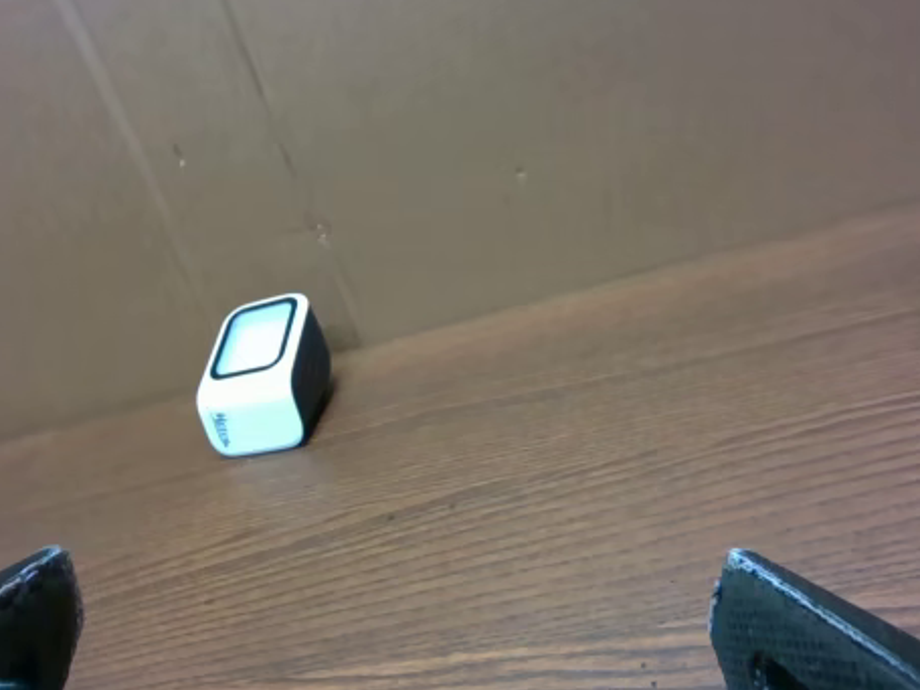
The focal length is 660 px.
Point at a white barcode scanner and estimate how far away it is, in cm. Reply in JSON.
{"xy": [265, 383], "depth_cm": 51.4}
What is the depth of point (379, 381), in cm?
58.3
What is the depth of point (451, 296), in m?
0.635
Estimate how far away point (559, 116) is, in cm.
55.0
